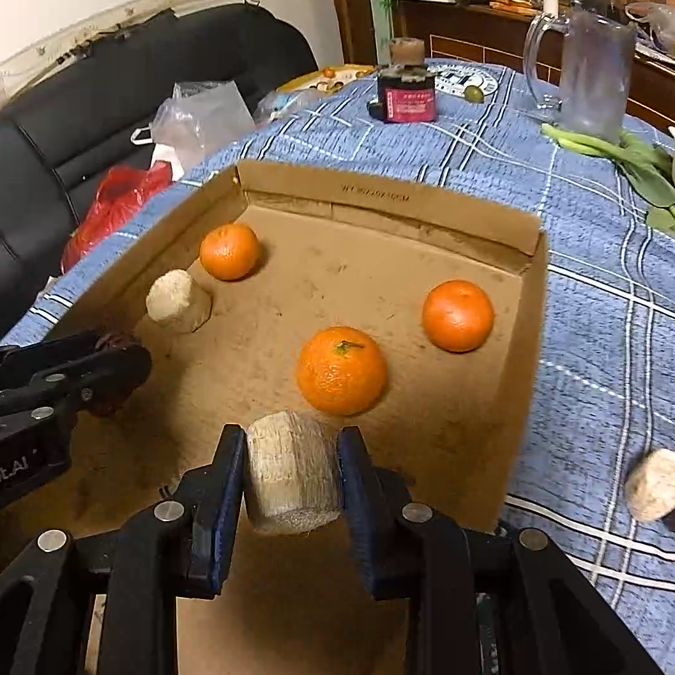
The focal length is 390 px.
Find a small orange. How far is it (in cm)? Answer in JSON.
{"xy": [341, 368], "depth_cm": 14.5}
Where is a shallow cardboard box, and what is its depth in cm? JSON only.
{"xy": [294, 642], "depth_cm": 10.8}
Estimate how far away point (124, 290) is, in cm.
21.1
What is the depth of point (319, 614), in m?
0.114
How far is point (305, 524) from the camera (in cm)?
10.3
